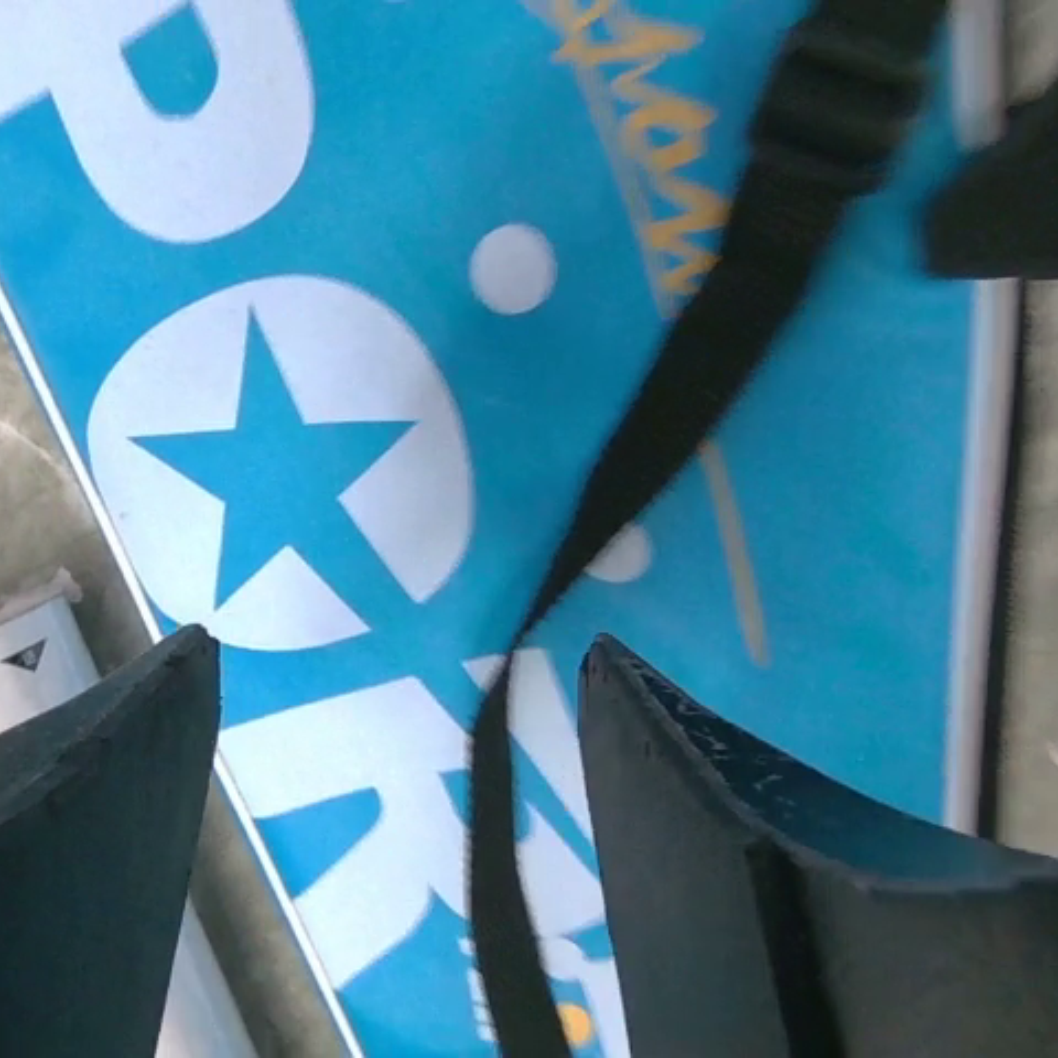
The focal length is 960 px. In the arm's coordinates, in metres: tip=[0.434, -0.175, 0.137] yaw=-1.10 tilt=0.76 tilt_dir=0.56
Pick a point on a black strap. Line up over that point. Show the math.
Black strap: pixel (840, 104)
Going straight down, the gripper lands at: (442, 563)
Error right in the image: about 0.068 m
Error up in the image: about 0.085 m
Image right, in the arm's axes = (cos(yaw), sin(yaw)) = (cos(-1.10), sin(-1.10)) = (0.454, -0.891)
Image up, in the arm's axes = (-sin(yaw), cos(yaw)) = (0.891, 0.454)
Move = error right * image right + error up * image up = 0.068 * (0.454, -0.891) + 0.085 * (0.891, 0.454) = (0.107, -0.022) m
Target = tip + move = (0.434, -0.175) + (0.107, -0.022) = (0.541, -0.197) m
Distance to move = sqrt(0.107^2 + (-0.022)^2) = 0.109 m
Already lined up (within 0.02 m)? 0.109 >= 0.02, so no
